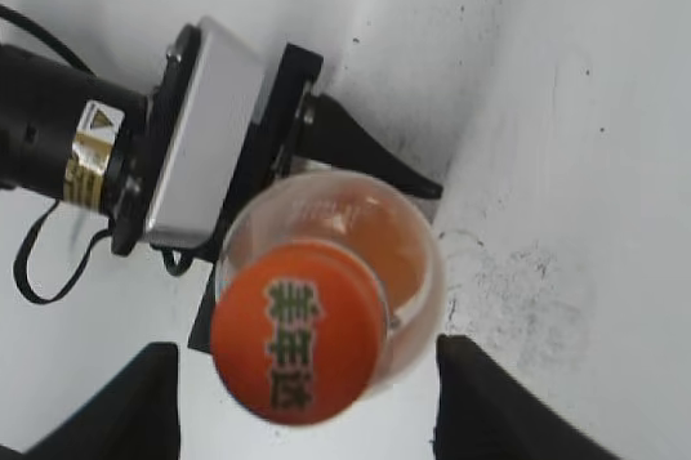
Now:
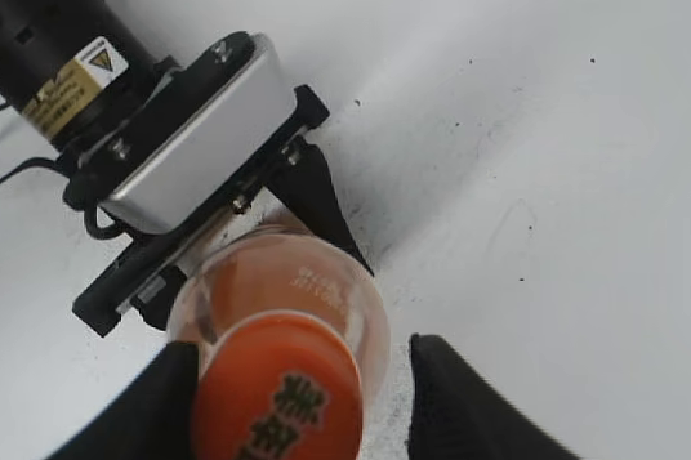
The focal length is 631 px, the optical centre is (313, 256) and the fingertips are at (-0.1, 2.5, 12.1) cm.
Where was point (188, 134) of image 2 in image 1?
[180, 142]
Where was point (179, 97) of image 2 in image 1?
[162, 114]
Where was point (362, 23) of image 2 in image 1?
out of view
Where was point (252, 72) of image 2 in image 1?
[206, 55]
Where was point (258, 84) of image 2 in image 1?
[219, 63]
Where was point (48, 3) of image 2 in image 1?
[33, 95]
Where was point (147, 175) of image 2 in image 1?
[164, 196]
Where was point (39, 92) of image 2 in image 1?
[65, 175]
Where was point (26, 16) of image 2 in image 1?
[23, 117]
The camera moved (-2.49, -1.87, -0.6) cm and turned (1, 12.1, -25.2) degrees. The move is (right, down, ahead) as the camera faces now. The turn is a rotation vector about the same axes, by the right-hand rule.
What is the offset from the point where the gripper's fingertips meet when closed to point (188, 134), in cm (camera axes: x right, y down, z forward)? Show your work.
In image 1: (180, 142)
Lens distortion: small
Corrected for the turn = (180, 142) rotated by (-1, -12.1, 25.2) degrees = (102, 68)
Disparity in x = 102 − 188 = -86 px
Pixels from centre = 102 − 313 = -211 px
Depth = (focal length × move right − pixels from centre × move ahead) ÷ disparity = (631 × (-2.49) − (-211) × (-0.6)) ÷ (-86) = (-1571.19 − 126.6) ÷ (-86) = -1697.79 ÷ (-86) = 19.7 cm
Right of the camera = (x − centre x) × depth ÷ focal length = (188 − 313) × 19.7 ÷ 631 = -3.9 cm
Down from the camera = (y − centre y) × depth ÷ focal length = (134 − 256) × 19.7 ÷ 631 = -3.8 cm
From the fingertips = (right, down, depth) − fingertips = (-3.9, -3.8, 19.7) − (-0.1, 2.5, 12.1) = (-3.8, -6.3, 7.6) cm
Is that point where the fingertips would close? no
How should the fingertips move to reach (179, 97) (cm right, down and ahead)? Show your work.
In image 1: (162, 114)
Lens distortion: small
Corrected for the turn = (162, 114) rotated by (-1, -12.1, 25.2) degrees = (97, 33)
Disparity in x = 97 − 179 = -82 px
Pixels from centre = 97 − 313 = -216 px
Depth = (focal length × move right − pixels from centre × move ahead) ÷ disparity = (631 × (-2.49) − (-216) × (-0.6)) ÷ (-82) = (-1571.19 − 129.6) ÷ (-82) = -1700.79 ÷ (-82) = 20.7 cm
Right of the camera = (x − centre x) × depth ÷ focal length = (179 − 313) × 20.7 ÷ 631 = -4.4 cm
Down from the camera = (y − centre y) × depth ÷ focal length = (97 − 256) × 20.7 ÷ 631 = -5.2 cm
From the fingertips = (right, down, depth) − fingertips = (-4.4, -5.2, 20.7) − (-0.1, 2.5, 12.1) = (-4.3, -7.7, 8.6) cm
Is that point where the fingertips would close? no
